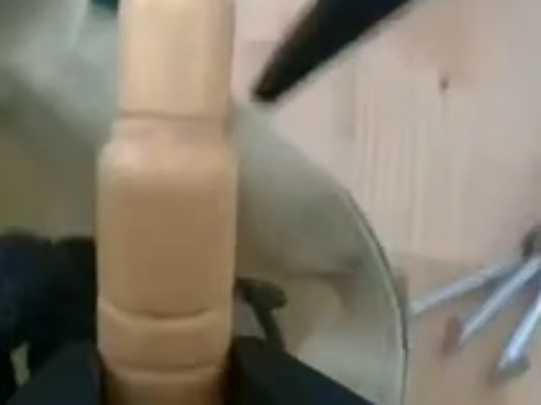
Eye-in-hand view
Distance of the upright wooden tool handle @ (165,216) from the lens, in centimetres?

Around 9.3 centimetres.

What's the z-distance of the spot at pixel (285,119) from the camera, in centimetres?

Around 32.7 centimetres.

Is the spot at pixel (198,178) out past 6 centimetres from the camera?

Yep.

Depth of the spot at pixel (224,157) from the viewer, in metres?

Around 0.096 metres.

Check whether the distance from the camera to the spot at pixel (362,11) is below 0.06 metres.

Nope.

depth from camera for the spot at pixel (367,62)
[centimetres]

Around 35.6 centimetres.

